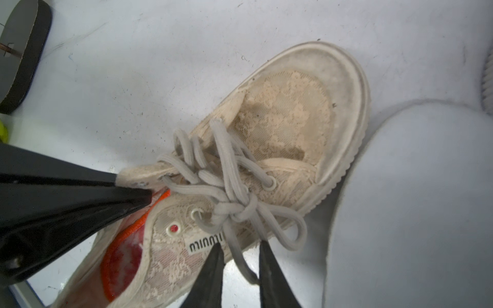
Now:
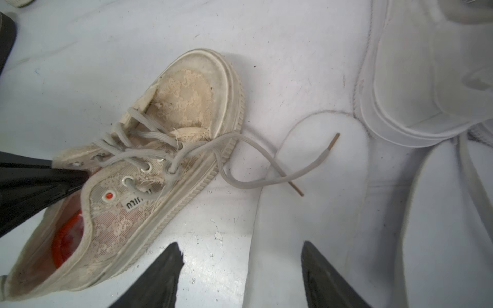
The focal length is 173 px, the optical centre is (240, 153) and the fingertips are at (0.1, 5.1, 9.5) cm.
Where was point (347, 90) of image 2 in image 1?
[469, 69]
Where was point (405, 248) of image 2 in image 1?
out of view
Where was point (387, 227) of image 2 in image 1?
out of view
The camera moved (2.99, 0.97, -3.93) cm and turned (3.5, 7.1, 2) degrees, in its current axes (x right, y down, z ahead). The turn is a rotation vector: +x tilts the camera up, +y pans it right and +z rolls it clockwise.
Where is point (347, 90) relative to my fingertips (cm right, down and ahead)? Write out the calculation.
In image 1: (469, 69)
Lens distortion: small
With the camera's turn undone = (469, 69) rotated by (-3.5, -7.1, -2) degrees = (411, 85)
Shift in x = 411 - 347 = 64 px
Pixels from centre = 411 - 240 = 171 px
Depth = (focal length · move right - pixels from centre · move ahead) / shift = (173 · 2.99 - 171 · (-3.93)) / 64 = (517.27 - (-672.03)) / 64 = 1189.3 / 64 = 18.6 cm
Right of the camera ≈ 11.6 cm
Down from the camera ≈ -6.4 cm
From the fingertips = (right, down, depth) - fingertips = (11.6, -6.4, 18.6) - (0.1, 5.1, 9.5) = (11.5, -11.5, 9.1) cm
Between the fingers? no
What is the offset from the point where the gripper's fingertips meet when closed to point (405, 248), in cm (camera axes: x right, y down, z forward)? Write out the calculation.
In image 1: out of view, so can't triangulate
Depth ≈ 13.2 cm
Right of the camera ≈ 12.7 cm
Down from the camera ≈ 6.8 cm
From the fingertips = (right, down, depth) - fingertips = (12.7, 6.8, 13.2) - (0.1, 5.1, 9.5) = (12.6, 1.7, 3.7) cm
Between the fingers? no
